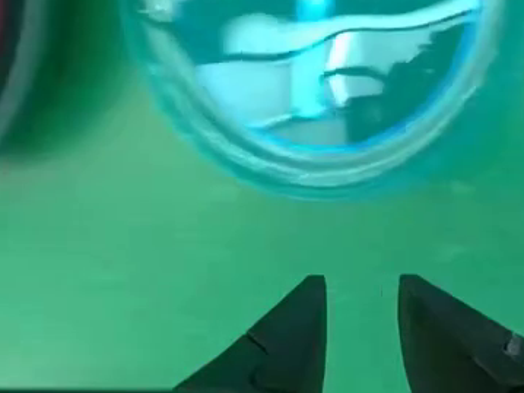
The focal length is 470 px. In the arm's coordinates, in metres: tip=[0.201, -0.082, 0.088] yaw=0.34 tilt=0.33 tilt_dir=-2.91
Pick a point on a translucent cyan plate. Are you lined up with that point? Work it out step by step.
Translucent cyan plate: at (320, 48)
Spot straight below the gripper: (414, 187)
Offset right in the image ≈ -0.041 m
Offset up in the image ≈ 0.054 m
Image right, in the arm's axes = (cos(yaw), sin(yaw)) = (cos(0.34), sin(0.34)) = (0.943, 0.333)
Image up, in the arm's axes = (-sin(yaw), cos(yaw)) = (-0.333, 0.943)
Move = offset right × image right + offset up × image up = -0.041 × (0.943, 0.333) + 0.054 × (-0.333, 0.943) = (-0.057, 0.037) m
New position = tip + move = (0.201, -0.082) + (-0.057, 0.037) = (0.144, -0.045) m
Distance to move = √((-0.057)² + 0.037²) = 0.068 m
Lined up (within 0.02 m)? 0.068 ≥ 0.02, so no
